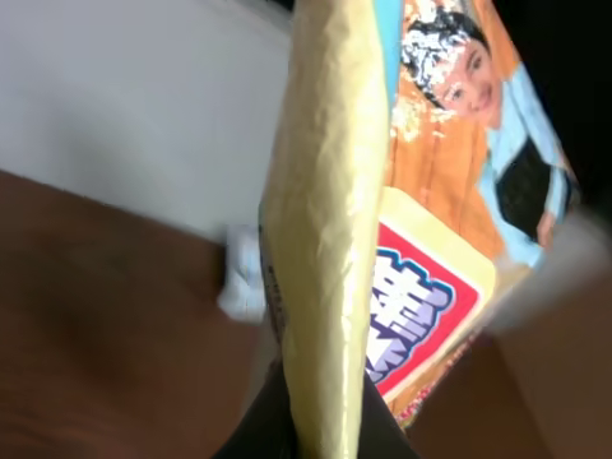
How long would a straight line from point (250, 126) to point (142, 408) be in centimeters? Tell me briefly.
=> ~38.8 cm
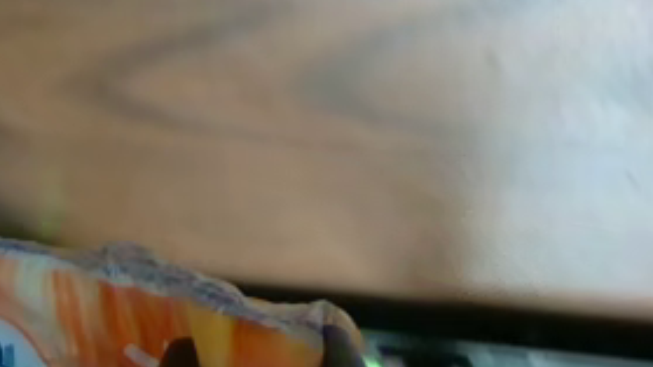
How long would a straight line from point (115, 321) to point (29, 146) be in centimeters? Tell me briefly.
=> ~26.7 cm
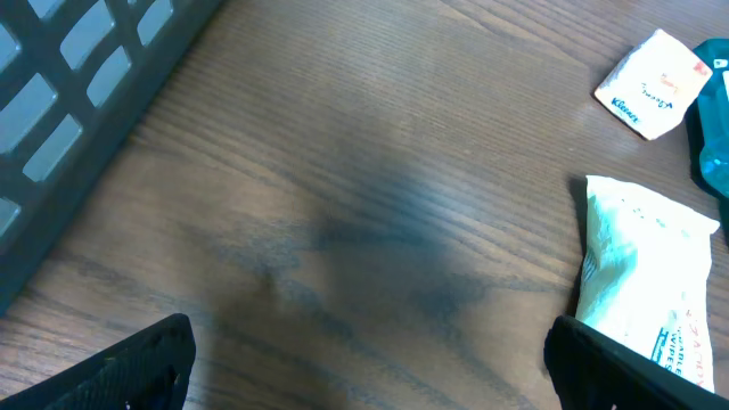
How long would a straight line from point (621, 50) to point (643, 165) be in centimeters? Tell me briefly.
=> ~11.0 cm
